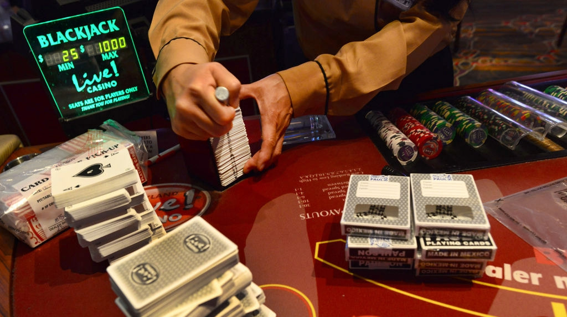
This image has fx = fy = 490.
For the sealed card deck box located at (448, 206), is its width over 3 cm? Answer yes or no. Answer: Yes.
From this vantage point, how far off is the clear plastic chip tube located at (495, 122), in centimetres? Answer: 64.5 cm.
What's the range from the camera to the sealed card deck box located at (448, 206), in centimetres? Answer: 46.4 cm.
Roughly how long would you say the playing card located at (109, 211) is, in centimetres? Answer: 8.0 cm.
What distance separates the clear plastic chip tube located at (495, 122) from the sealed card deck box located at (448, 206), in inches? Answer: 9.4 in.
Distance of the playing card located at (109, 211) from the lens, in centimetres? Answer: 46.9 cm.
